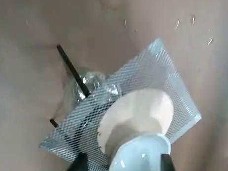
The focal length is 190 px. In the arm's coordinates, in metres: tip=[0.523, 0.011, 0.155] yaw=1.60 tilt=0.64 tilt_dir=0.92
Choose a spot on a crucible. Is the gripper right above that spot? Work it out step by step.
Crucible: pixel (137, 148)
Going straight down, the gripper lands at: (120, 155)
Offset right in the picture ≈ 0.015 m
Offset up in the picture ≈ 0.003 m
Picture right, in the arm's axes = (cos(yaw), sin(yaw)) = (cos(1.60), sin(1.60)) = (-0.029, 1.000)
Picture up, in the arm's axes = (-sin(yaw), cos(yaw)) = (-1.000, -0.029)
Move = offset right * picture right + offset up * picture up = 0.015 * (-0.029, 1.000) + 0.003 * (-1.000, -0.029) = (-0.003, 0.015) m
Goal = tip + move = (0.523, 0.011) + (-0.003, 0.015) = (0.520, 0.026) m
Distance to move = sqrt((-0.003)^2 + 0.015^2) = 0.015 m
Lined up (within 0.02 m)? 0.015 < 0.02, so yes
